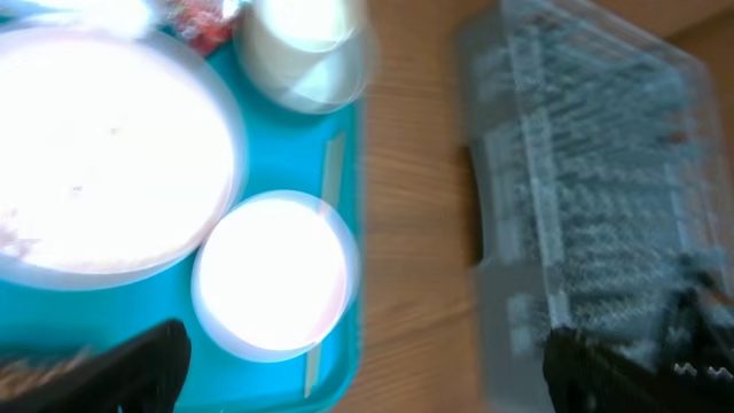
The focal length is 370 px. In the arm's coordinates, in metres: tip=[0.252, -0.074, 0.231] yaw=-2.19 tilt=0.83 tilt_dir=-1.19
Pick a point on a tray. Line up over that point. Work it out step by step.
Tray: pixel (54, 321)
Where the gripper would land: (216, 305)
Offset right in the picture ≈ -0.096 m
Offset up in the picture ≈ -0.011 m
Picture right, in the arm's axes = (cos(yaw), sin(yaw)) = (cos(-2.19), sin(-2.19)) = (-0.580, -0.814)
Picture up, in the arm's axes = (-sin(yaw), cos(yaw)) = (0.814, -0.580)
Move = offset right × picture right + offset up × picture up = -0.096 × (-0.580, -0.814) + (-0.011) × (0.814, -0.580) = (0.047, 0.085) m
Target = tip + move = (0.252, -0.074) + (0.047, 0.085) = (0.299, 0.011) m
Length of the move = √(0.047² + 0.085²) = 0.097 m
Lined up before moving (within 0.02 m)? 0.097 ≥ 0.02, so no
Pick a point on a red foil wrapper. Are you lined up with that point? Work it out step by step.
Red foil wrapper: pixel (200, 17)
Where the gripper would land: (216, 305)
Offset right in the picture ≈ -0.035 m
Offset up in the picture ≈ 0.228 m
Picture right, in the arm's axes = (cos(yaw), sin(yaw)) = (cos(-2.19), sin(-2.19)) = (-0.580, -0.814)
Picture up, in the arm's axes = (-sin(yaw), cos(yaw)) = (0.814, -0.580)
Move = offset right × picture right + offset up × picture up = -0.035 × (-0.580, -0.814) + 0.228 × (0.814, -0.580) = (0.206, -0.104) m
Target = tip + move = (0.252, -0.074) + (0.206, -0.104) = (0.458, -0.178) m
Length of the move = √(0.206² + (-0.104)²) = 0.231 m
Lined up (within 0.02 m)? 0.231 ≥ 0.02, so no
